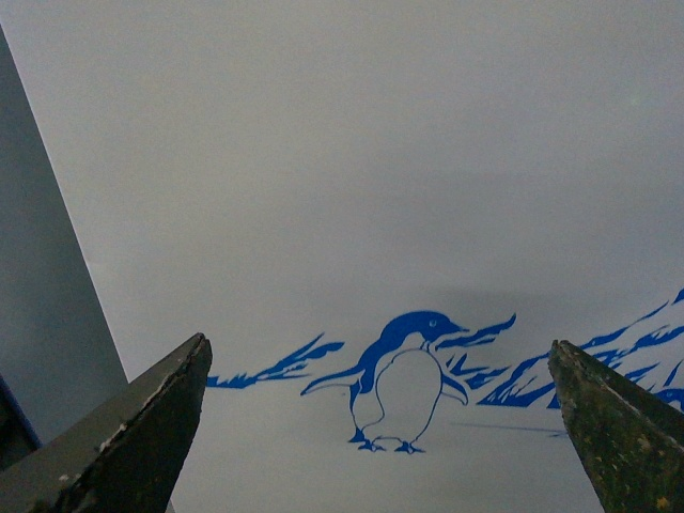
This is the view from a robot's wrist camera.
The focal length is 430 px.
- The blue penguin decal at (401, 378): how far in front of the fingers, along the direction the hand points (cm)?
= 11.5
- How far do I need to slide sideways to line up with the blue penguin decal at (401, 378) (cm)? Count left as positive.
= -2.8
